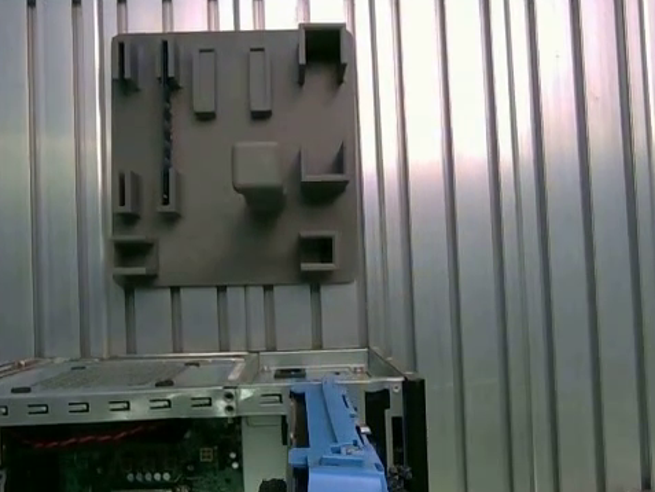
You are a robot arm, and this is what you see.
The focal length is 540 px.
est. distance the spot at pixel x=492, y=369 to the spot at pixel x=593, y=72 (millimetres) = 275
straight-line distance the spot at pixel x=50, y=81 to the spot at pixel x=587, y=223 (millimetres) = 482
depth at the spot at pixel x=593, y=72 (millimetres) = 495
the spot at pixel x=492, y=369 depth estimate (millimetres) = 467
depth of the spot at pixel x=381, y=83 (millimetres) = 482
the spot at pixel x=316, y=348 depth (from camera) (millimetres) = 459
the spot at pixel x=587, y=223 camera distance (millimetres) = 482
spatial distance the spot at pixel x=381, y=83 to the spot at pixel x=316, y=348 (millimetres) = 236
